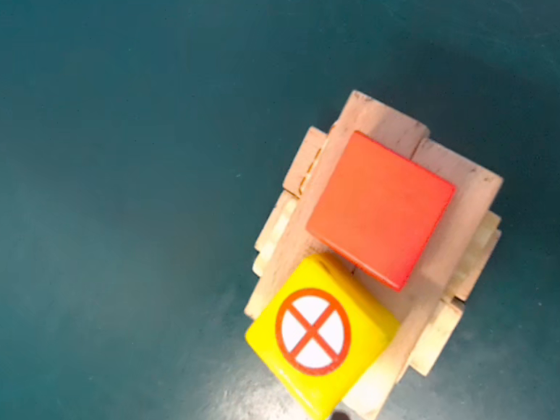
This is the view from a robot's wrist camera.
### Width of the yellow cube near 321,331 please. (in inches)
Approx. 1.1 in.

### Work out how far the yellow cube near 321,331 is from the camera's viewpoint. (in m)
Approx. 0.125 m.

